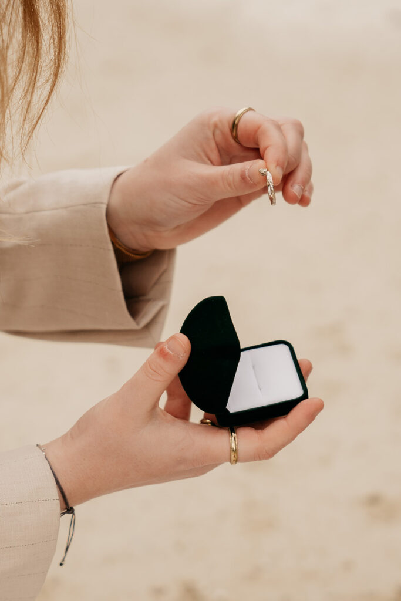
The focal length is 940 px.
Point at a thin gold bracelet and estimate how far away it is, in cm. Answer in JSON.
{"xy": [125, 250], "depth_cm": 54.9}
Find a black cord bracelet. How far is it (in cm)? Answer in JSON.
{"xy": [66, 510], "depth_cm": 44.4}
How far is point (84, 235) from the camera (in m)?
0.52
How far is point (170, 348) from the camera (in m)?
0.42
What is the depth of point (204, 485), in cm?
67.2
